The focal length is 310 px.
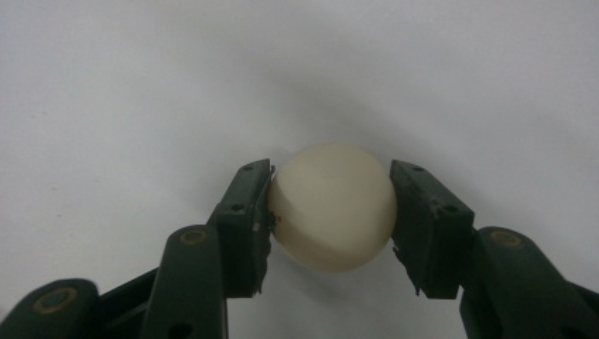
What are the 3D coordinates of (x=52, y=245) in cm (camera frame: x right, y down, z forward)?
(-9.3, 2.9, 11.5)

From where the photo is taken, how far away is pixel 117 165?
0.396 ft

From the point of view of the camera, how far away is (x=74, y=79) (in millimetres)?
123

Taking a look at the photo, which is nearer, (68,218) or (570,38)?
(68,218)

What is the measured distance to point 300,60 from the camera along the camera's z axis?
13.2 cm

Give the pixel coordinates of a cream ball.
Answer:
[332,212]

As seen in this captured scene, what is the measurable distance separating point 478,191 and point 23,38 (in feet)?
0.653

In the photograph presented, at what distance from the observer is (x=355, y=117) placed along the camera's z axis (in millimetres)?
131

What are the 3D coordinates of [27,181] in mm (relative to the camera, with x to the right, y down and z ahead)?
(-104, 5, 117)

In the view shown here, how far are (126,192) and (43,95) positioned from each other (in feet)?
0.170

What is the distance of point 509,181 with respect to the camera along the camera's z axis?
0.134 metres

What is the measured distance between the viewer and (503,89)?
0.457 ft

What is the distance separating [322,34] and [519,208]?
115mm

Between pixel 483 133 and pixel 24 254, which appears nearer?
pixel 24 254

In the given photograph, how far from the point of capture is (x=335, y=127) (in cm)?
13.0

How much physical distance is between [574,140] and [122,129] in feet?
0.648

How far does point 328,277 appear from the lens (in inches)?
4.83
